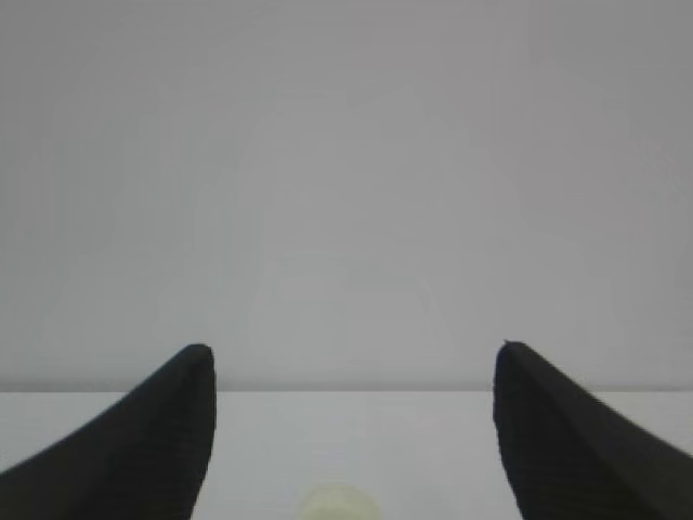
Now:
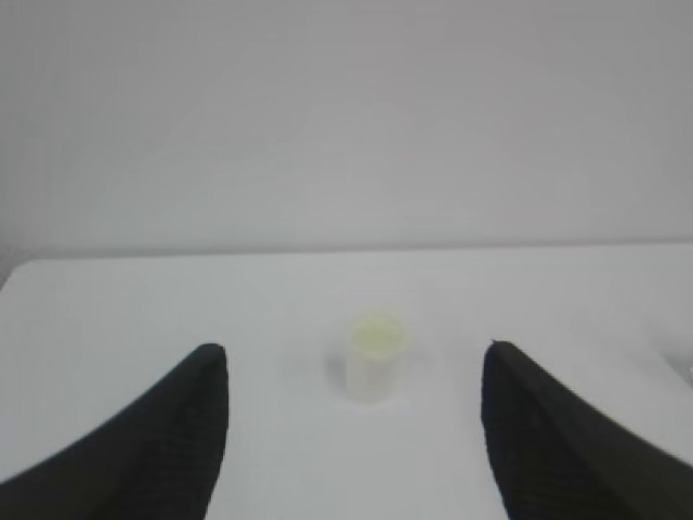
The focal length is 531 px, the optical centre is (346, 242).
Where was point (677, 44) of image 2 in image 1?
[656, 175]
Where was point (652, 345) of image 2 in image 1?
out of view
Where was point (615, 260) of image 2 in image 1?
hidden
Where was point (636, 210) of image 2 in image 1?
[620, 358]
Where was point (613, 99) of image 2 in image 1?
[592, 229]
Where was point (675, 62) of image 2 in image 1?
[654, 194]
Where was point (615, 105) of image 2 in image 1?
[595, 237]
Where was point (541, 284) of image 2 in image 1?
hidden
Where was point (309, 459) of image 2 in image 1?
out of view
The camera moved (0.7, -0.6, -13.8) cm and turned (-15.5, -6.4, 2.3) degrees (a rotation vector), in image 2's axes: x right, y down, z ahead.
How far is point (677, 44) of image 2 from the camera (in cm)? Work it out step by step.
Match in image 1: (656, 175)
Lens distortion: small
Corrected for the turn = (656, 175) rotated by (15.5, 6.4, -2.3) degrees = (766, -9)
Shift in x = 766 - 677 = 89 px
Pixels from centre = 766 - 346 = 420 px
Depth = (focal length · move right - pixels from centre · move ahead) / shift = (531 · 0.7 - 420 · (-13.8)) / 89 = (371.7 - (-5796)) / 89 = 6167.7 / 89 = 69.3 cm
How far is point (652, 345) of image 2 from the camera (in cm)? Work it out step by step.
Match in image 1: out of view, so can't triangulate
Depth ≈ 67.6 cm
